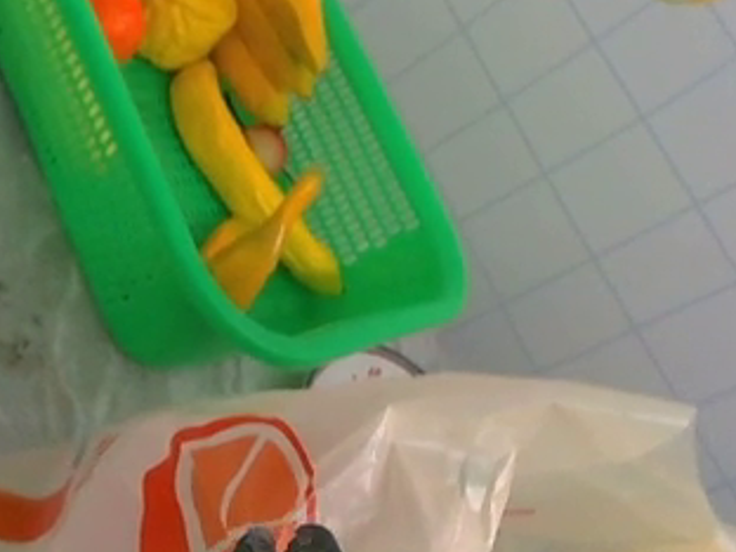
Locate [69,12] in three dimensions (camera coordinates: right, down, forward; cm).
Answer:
(-13.6, -12.0, 40.7)

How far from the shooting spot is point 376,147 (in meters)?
0.617

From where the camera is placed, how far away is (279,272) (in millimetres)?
599

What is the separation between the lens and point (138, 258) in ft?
1.401

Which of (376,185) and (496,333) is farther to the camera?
(496,333)

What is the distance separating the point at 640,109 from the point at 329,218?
0.884 feet

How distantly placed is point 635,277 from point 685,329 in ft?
0.175

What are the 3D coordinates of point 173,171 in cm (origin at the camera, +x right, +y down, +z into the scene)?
(-12.0, -6.5, 56.1)

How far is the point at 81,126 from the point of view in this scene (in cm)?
43.8

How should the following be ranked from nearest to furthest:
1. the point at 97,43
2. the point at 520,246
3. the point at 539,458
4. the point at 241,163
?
the point at 539,458, the point at 97,43, the point at 241,163, the point at 520,246

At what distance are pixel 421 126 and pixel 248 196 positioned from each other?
0.284 metres

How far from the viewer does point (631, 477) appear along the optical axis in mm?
200

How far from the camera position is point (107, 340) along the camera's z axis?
463mm

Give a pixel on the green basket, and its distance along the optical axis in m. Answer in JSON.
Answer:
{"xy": [74, 163], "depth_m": 0.448}

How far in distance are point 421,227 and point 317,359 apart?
0.651 feet

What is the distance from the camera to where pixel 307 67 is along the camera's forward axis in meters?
0.572

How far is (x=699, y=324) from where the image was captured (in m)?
0.729

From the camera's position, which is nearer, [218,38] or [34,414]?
[34,414]
